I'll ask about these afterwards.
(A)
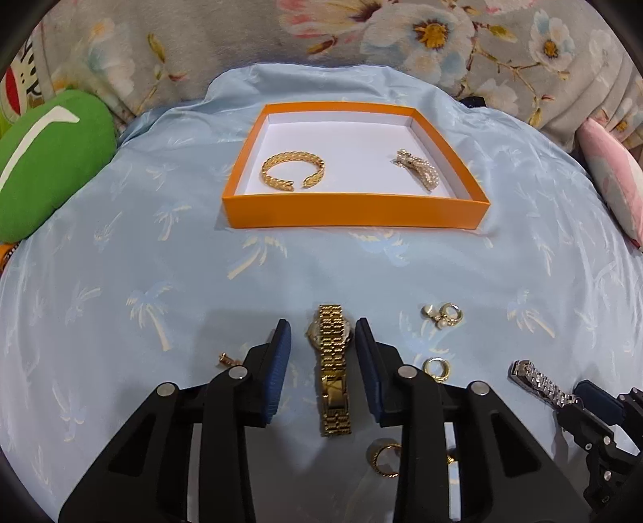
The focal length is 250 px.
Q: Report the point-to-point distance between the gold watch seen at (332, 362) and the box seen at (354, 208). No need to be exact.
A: About 101 millimeters
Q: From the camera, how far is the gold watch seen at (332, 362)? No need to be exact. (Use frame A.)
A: About 113 millimeters
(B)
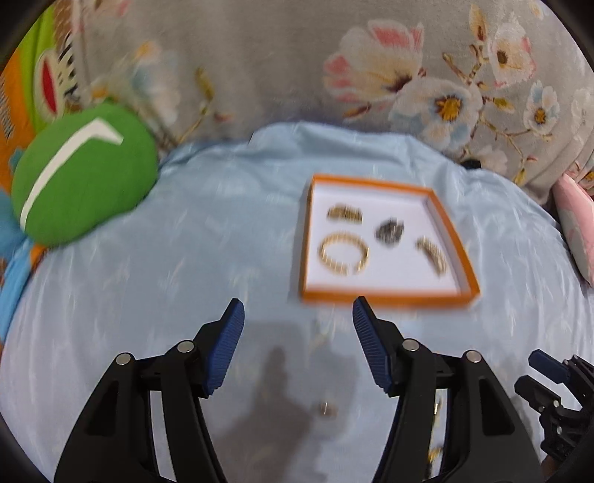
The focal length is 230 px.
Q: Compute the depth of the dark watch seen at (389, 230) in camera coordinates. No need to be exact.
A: About 286 millimeters
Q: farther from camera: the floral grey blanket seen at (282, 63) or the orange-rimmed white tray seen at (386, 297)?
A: The floral grey blanket
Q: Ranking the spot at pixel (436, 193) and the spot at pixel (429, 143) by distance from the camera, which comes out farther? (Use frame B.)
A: The spot at pixel (429, 143)
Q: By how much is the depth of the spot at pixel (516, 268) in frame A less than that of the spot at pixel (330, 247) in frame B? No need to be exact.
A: 121 millimeters
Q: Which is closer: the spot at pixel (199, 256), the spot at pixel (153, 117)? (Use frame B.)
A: The spot at pixel (199, 256)
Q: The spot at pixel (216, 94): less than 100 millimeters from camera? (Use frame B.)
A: No
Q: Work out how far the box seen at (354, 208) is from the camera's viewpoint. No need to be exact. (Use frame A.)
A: About 165 millimeters
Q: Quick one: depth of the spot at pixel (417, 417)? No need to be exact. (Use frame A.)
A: About 53 millimeters
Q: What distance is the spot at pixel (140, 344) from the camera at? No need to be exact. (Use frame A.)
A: About 116 millimeters
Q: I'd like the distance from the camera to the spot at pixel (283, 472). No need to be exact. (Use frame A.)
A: About 81 millimeters
